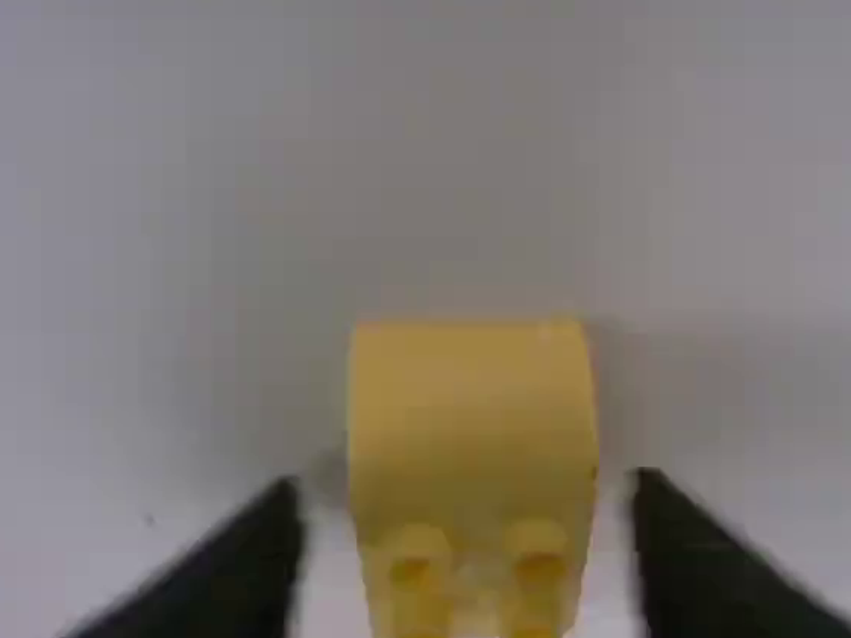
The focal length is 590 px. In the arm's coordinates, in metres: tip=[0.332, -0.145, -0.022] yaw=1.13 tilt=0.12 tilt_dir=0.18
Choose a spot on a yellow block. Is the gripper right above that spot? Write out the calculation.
Yellow block: pixel (472, 428)
Where the gripper would land: (469, 505)
Error right in the picture ~ 0.000 m
Error up in the picture ~ 0.025 m
Picture right, in the arm's axes = (cos(yaw), sin(yaw)) = (cos(1.13), sin(1.13)) = (0.427, 0.904)
Picture up, in the arm's axes = (-sin(yaw), cos(yaw)) = (-0.904, 0.427)
Move = error right * picture right + error up * picture up = 0.000 * (0.427, 0.904) + 0.025 * (-0.904, 0.427) = (-0.023, 0.011) m
Target = tip + move = (0.332, -0.145) + (-0.023, 0.011) = (0.309, -0.134) m
Length of the move = sqrt((-0.023)**2 + 0.011**2) = 0.025 m
Lined up (within 0.02 m)? 0.025 >= 0.02, so no
